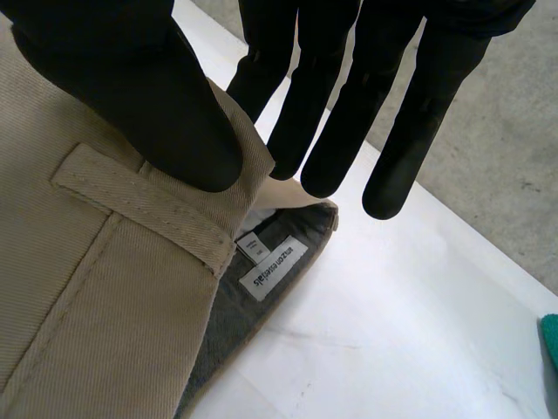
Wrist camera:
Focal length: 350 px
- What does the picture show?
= A black robotic hand is at the waistband of a tan garment with a belt loop, over a white surface.
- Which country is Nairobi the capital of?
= Kenya
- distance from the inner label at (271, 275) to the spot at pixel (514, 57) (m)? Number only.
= 0.529
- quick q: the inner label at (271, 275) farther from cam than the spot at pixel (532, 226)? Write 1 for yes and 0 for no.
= 0
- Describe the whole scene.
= A black robotic hand reaches in from the top over a tan garment, whose waistband has a belt loop and a dark grey lining with white labels. The garment lies on a white surface, with a grey speckled floor beyond it. A bit of something green shows at the right edge.
